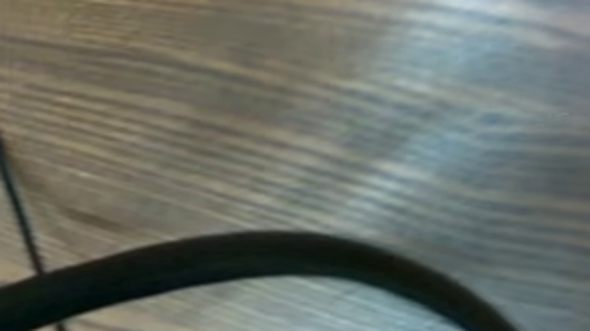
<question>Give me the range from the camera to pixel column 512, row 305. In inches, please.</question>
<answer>7.3 in.</answer>
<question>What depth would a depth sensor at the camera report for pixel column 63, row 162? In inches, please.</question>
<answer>9.0 in.</answer>
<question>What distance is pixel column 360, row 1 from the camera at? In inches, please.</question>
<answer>7.2 in.</answer>
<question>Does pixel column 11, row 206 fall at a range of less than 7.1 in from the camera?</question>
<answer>Nope.</answer>
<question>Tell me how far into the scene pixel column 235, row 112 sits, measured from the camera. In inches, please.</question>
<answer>7.9 in.</answer>
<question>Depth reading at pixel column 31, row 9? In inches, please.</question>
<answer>8.7 in.</answer>
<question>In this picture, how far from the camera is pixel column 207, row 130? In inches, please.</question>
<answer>8.1 in.</answer>
